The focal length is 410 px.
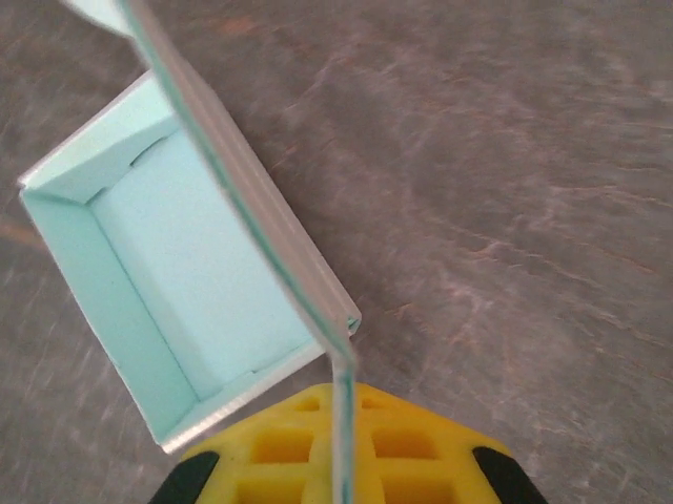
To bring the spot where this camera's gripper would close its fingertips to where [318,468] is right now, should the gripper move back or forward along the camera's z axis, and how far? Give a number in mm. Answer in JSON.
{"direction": "back", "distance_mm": 34}

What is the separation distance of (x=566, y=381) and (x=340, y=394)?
0.584 feet

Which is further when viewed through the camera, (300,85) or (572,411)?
(300,85)

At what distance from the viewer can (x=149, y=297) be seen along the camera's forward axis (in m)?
0.228

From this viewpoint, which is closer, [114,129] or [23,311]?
[114,129]

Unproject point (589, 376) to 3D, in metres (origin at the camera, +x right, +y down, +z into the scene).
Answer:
(0.128, 0.066, 0.210)

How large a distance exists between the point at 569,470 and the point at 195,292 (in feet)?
0.711

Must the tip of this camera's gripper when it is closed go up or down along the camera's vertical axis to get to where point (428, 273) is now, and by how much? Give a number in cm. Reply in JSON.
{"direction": "up", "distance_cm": 2.2}

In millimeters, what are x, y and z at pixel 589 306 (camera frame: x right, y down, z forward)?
(130, 30, 213)

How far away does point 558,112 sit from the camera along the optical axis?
224 millimetres

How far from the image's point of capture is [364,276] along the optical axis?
0.736ft

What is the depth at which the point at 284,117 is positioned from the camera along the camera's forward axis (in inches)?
9.31

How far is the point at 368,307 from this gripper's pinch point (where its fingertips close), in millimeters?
130

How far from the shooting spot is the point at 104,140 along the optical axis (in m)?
0.207

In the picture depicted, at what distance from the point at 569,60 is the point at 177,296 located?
10.01 inches

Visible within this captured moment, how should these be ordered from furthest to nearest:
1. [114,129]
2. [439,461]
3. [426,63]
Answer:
[426,63] > [114,129] > [439,461]

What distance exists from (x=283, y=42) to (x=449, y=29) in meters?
0.096

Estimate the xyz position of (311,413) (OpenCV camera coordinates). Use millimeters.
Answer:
(-5, 31, 76)

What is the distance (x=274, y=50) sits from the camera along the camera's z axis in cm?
24.1

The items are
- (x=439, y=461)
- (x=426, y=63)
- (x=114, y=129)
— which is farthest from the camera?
(x=426, y=63)

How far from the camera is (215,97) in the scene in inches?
9.30

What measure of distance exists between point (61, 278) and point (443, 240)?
22.1cm

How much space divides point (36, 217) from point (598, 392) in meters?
0.299

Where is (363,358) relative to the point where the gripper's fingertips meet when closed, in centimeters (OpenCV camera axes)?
(1.2, 2.4, 12.6)

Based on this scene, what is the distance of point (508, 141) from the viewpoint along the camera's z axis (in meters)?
0.225

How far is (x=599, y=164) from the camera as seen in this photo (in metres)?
0.220

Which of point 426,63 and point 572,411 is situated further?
point 426,63
